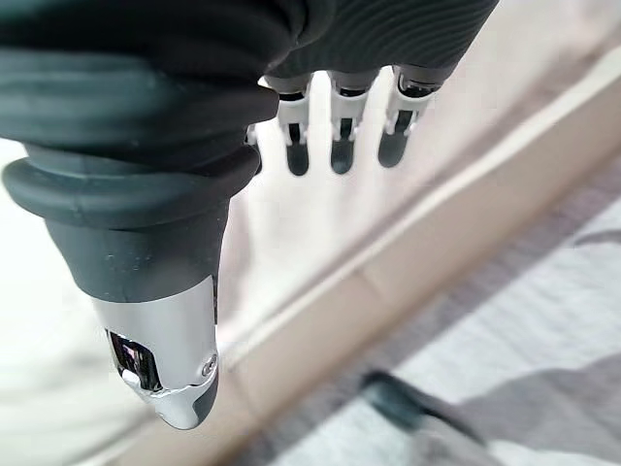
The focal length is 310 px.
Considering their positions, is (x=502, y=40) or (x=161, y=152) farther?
(x=502, y=40)

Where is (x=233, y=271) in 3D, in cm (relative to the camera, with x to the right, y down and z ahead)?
(-7.1, 2.7, 34.8)

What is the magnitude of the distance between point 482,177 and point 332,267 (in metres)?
0.221

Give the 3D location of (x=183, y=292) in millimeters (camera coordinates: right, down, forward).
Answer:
(-25, 10, 69)

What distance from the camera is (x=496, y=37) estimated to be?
308mm

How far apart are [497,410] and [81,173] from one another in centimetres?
55.4

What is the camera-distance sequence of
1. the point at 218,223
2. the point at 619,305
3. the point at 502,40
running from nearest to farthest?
the point at 218,223 → the point at 502,40 → the point at 619,305

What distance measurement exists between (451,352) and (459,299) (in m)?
0.087

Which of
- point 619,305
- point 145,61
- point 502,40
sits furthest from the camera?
point 619,305

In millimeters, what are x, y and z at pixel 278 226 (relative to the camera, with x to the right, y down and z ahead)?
(-18, -23, 334)

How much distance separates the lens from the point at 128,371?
77 millimetres

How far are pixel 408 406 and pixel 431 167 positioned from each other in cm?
35.4

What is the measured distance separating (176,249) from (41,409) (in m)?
0.456

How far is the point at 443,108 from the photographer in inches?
12.82

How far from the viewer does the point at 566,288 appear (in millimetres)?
462

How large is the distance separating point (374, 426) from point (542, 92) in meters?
0.504

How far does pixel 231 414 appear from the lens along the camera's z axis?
423mm

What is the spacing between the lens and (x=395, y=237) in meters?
0.389

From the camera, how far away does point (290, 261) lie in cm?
36.0

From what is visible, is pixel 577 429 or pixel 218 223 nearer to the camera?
pixel 218 223

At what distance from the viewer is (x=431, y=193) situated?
380 mm

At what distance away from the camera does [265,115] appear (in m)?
0.062
